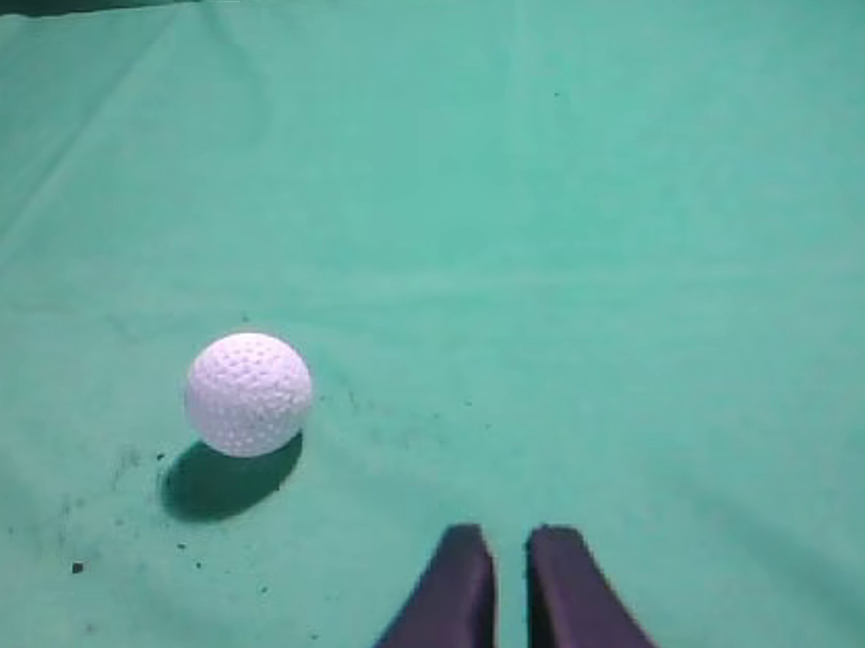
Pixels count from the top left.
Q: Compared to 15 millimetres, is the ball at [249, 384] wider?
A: Yes
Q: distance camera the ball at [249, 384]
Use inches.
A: 12.0 inches
